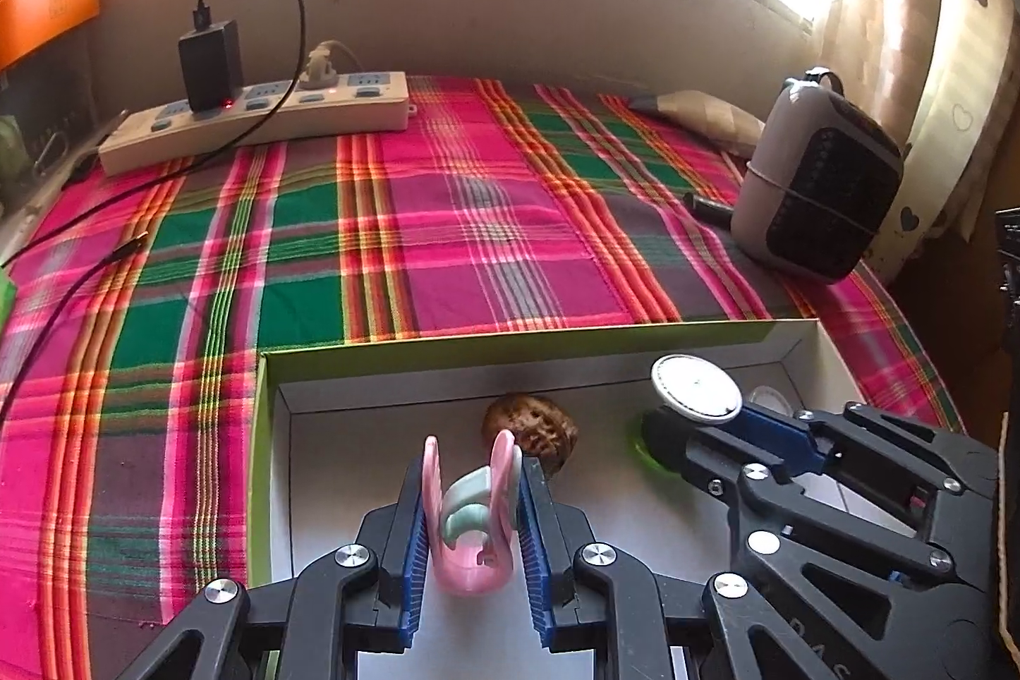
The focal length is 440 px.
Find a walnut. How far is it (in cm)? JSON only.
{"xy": [544, 430], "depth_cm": 12.8}
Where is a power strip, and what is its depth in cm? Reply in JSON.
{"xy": [364, 102], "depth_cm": 25.7}
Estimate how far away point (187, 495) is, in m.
0.122
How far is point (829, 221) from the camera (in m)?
0.196
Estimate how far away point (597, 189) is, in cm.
25.9
